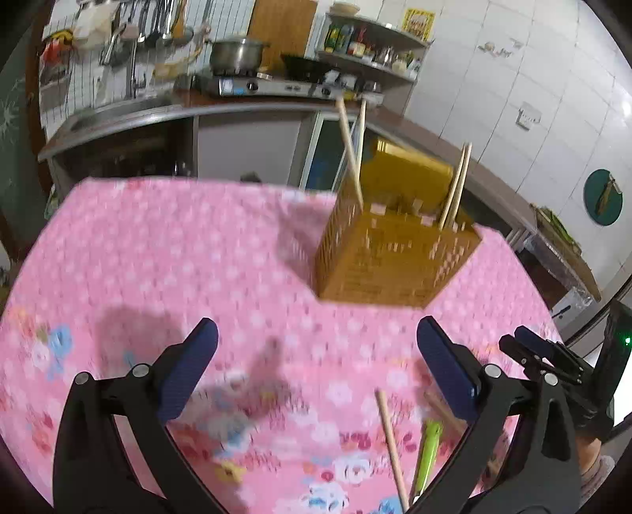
(1) please estimate depth for the tabletop @ (158,245)
Give it in m. Tell me briefly.
Solution: Roughly 0.258 m.
(2) please estimate depth for the spot at pixel (463,331)
Give it in m. Answer in a sentence.
Solution: Its depth is about 0.286 m.
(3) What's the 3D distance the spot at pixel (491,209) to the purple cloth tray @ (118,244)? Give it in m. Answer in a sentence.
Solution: I don't see any purple cloth tray in this image.
(4) Using depth, how far is the spot at pixel (409,213) from the spot at pixel (346,68)? Give it in m. Tell me briefly.
Solution: Estimated: 1.753 m.
